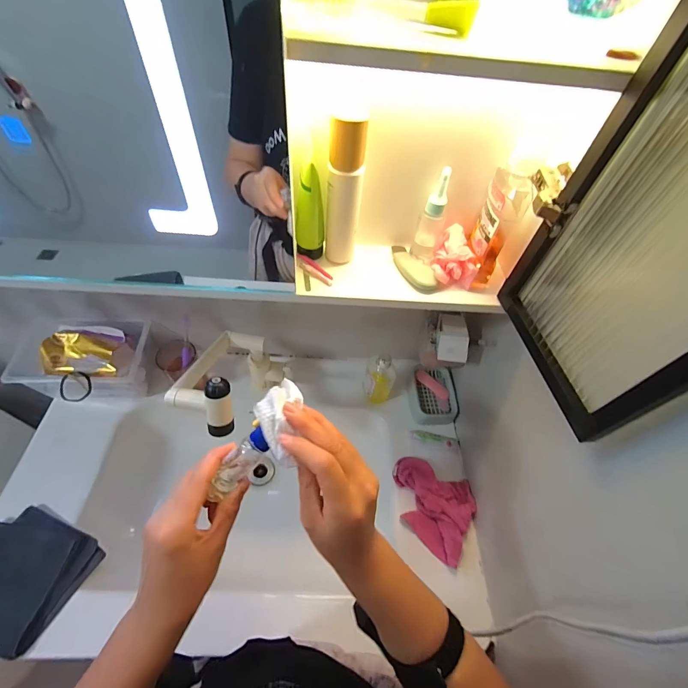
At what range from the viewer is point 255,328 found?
79.6 centimetres

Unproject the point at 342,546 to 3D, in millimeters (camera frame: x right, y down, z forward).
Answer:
(-1, 158, 267)

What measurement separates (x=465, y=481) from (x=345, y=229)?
1.656 feet

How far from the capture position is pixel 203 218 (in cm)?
34.1

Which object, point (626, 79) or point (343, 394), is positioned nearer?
point (626, 79)

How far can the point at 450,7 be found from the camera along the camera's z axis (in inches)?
10.60

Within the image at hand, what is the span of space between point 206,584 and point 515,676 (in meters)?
0.477

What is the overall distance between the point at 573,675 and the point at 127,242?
101.77 inches

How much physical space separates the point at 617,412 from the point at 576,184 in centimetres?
20.7

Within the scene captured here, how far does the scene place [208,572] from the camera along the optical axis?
0.909ft

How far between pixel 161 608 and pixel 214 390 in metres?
0.233

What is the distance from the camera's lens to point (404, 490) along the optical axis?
2.070 feet

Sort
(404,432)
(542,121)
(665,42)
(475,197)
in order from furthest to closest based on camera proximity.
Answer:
(404,432) → (475,197) → (542,121) → (665,42)

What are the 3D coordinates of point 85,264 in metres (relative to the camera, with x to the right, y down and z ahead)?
(-1.581, -0.489, 2.101)

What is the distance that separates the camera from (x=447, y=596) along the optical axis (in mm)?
548

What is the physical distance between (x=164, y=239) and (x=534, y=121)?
2210mm

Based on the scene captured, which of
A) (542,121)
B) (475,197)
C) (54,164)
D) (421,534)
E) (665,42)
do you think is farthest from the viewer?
(54,164)

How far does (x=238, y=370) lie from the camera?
0.762 metres

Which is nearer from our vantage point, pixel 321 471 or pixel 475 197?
pixel 321 471

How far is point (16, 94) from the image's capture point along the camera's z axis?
154.6cm

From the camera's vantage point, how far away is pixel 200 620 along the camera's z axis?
467 mm

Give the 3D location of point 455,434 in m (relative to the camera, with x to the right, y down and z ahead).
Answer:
(0.231, 0.187, 0.710)

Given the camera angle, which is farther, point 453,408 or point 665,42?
point 453,408
